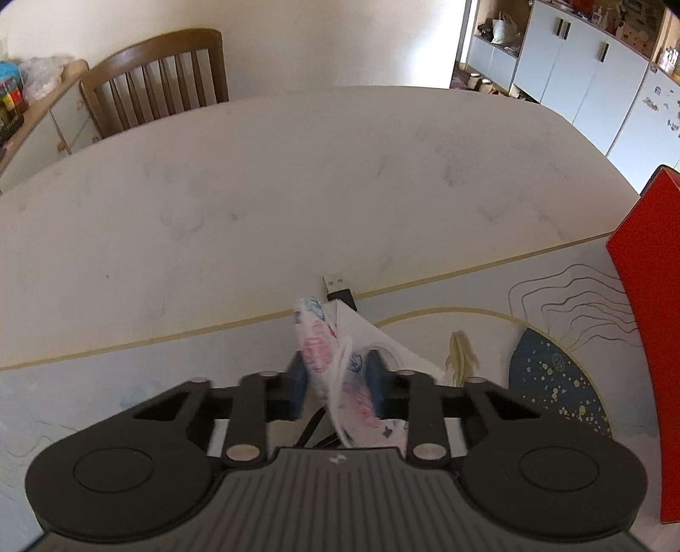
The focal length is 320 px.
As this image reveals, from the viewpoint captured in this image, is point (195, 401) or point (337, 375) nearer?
point (195, 401)

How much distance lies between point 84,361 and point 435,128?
15.32 inches

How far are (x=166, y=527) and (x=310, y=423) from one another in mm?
120

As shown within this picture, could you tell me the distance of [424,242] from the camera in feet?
0.728

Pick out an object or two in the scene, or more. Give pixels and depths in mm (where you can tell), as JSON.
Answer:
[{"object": "printed face mask", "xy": [340, 373], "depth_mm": 135}, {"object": "box", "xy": [646, 339]}, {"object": "bench", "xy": [297, 178], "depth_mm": 255}, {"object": "black USB plug", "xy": [338, 288], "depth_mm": 199}, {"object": "patterned mat", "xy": [127, 382], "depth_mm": 162}]

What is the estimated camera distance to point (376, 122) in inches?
12.08

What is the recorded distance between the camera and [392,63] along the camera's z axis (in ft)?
3.006

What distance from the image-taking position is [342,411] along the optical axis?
0.133 m

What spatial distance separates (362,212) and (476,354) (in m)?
0.130

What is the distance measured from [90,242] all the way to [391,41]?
108.8 centimetres

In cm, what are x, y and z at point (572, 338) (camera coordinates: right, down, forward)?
(16.8, 3.8, 18.2)

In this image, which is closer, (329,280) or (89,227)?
(329,280)

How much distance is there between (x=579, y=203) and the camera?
10.26 inches

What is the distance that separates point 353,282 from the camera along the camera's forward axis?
20.3cm

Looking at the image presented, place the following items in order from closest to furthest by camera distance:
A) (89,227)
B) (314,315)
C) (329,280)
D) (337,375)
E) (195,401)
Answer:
(195,401) → (337,375) → (314,315) → (329,280) → (89,227)

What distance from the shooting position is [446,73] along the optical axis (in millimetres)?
985

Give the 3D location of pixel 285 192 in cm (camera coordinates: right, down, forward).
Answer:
(-4.2, -7.4, 24.5)

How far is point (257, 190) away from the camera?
247 millimetres
